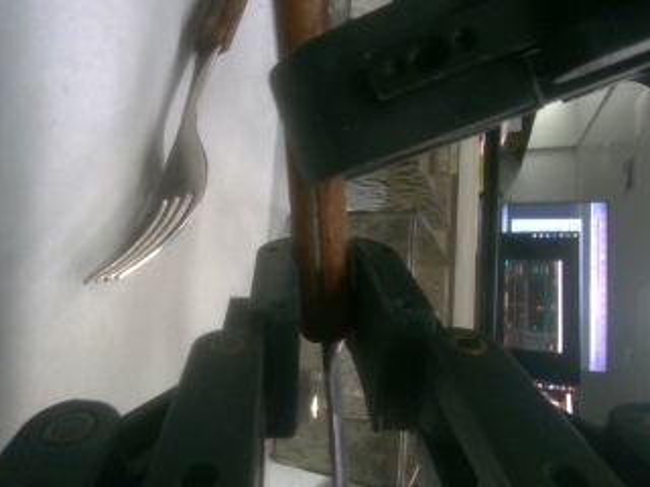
Prompt: Measure the straight-line distance from the surface at x=644, y=134 to the surface at x=37, y=96.
[A] 382.7 cm
[B] 635.6 cm
[C] 230.5 cm
Response: A

Prompt: Could you estimate how far the surface at x=608, y=386 is from the camera?
[A] 323.2 cm
[B] 496.7 cm
Response: A

Prompt: I'm trying to figure out how much farther back the surface at x=59, y=134 is than the surface at x=283, y=431. Any idea?
[A] 9.1 cm
[B] 2.0 cm
[C] 4.3 cm
Response: C

Prompt: Which one is less deep in the scene, the surface at x=37, y=96 or the surface at x=644, y=134?
[A] the surface at x=37, y=96
[B] the surface at x=644, y=134
Response: A

Prompt: What's the depth of the surface at x=583, y=173 in this frame?
[A] 207.9 cm
[B] 338.7 cm
Response: B

Prompt: Length of the straight line joining the surface at x=47, y=201 and the surface at x=583, y=173?
[A] 252.2 cm
[B] 384.2 cm
[C] 165.6 cm
Response: B

Prompt: How far is the surface at x=59, y=134 to the surface at x=283, y=431?
[A] 10.2 cm
[B] 44.7 cm
[C] 16.7 cm
[D] 27.3 cm
Response: A

Prompt: Need depth of the surface at x=47, y=201 from the camera.
[A] 1.6 cm
[B] 3.1 cm
[C] 11.4 cm
[D] 6.0 cm
Response: C

